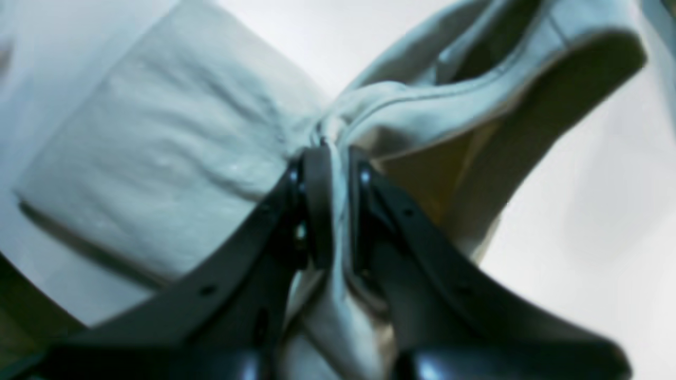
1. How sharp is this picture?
The picture is quite blurry, with few crisp details.
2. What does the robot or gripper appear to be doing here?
It seems to be handling a piece of pale fabric, perhaps to fold or move it.
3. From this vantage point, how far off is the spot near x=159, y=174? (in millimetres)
The range from the camera to the spot near x=159, y=174 is 168 mm.
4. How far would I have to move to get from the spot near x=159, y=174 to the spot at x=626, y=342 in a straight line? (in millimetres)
The vector from the spot near x=159, y=174 to the spot at x=626, y=342 has a length of 425 mm.
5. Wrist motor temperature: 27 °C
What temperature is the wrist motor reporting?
27 °C
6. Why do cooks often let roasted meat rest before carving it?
Resting helps the meat hold on to more of its juices when it is cut.
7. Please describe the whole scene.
A pale grey-blue piece of fabric is bunched up at the dark gripper fingers, with folds spreading out on both sides. Behind it is a pale, plain surface. The corners of the view are darker.
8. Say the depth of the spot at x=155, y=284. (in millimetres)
Seen from the camera, the spot at x=155, y=284 lies at a depth of 168 mm.
